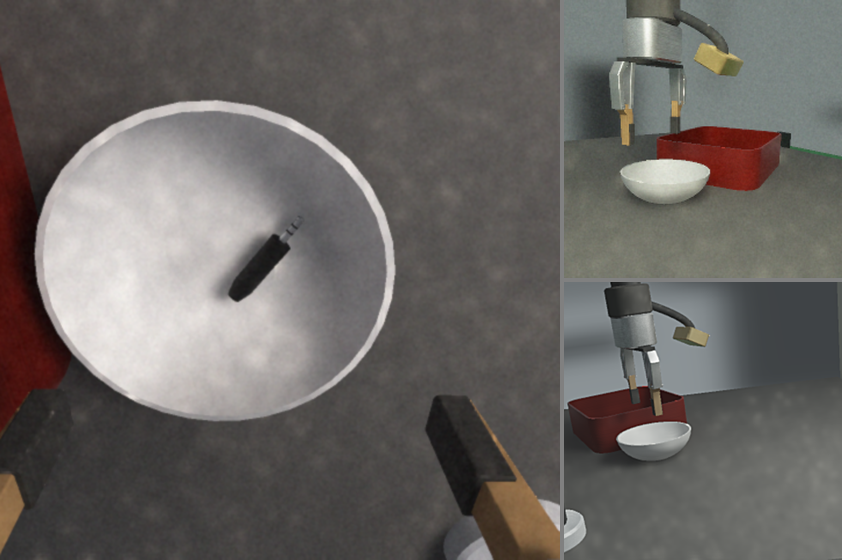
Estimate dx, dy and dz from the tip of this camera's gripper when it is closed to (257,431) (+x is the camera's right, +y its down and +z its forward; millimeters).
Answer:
(-5, 53, 135)

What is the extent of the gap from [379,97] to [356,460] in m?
0.211

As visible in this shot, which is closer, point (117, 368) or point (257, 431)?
point (117, 368)

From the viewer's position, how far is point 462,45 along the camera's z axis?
17.5 centimetres

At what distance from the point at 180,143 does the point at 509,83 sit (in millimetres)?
133

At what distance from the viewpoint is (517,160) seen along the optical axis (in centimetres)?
19.7

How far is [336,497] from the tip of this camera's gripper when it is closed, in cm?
20.2

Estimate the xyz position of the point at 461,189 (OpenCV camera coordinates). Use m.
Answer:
(0.080, -0.040, 0.202)

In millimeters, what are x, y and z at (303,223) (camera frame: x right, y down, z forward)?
(11, -25, 199)

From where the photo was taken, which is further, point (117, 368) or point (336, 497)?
point (336, 497)

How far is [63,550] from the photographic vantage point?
315 mm

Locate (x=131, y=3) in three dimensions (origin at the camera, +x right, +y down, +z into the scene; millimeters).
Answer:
(-56, -103, 162)

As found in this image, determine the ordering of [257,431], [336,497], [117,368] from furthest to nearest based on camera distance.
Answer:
1. [336,497]
2. [257,431]
3. [117,368]

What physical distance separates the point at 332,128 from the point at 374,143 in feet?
0.064

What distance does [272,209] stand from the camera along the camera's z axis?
0.648ft

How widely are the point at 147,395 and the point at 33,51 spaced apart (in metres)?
0.149

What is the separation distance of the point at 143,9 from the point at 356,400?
21.7 cm

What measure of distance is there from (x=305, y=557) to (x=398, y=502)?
0.086 meters

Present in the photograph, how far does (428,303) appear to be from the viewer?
0.753 feet

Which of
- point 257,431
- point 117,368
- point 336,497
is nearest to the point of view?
point 117,368

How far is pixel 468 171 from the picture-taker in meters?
0.199

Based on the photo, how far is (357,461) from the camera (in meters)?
0.281

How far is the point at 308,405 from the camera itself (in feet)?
0.847

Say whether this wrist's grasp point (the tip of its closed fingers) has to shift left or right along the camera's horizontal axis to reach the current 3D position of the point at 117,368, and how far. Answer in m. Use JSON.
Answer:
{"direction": "left", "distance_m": 0.064}

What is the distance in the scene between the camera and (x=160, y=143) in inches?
6.55
